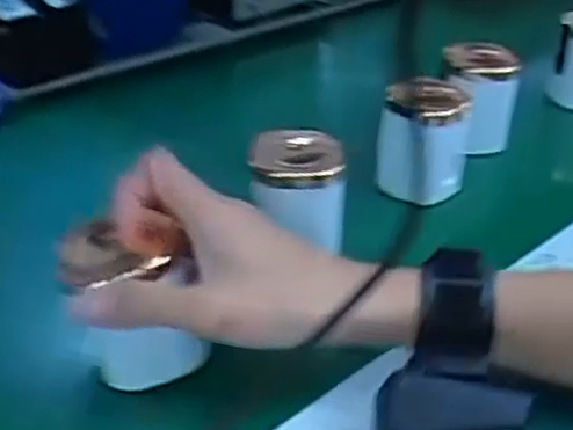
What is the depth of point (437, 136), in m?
0.550
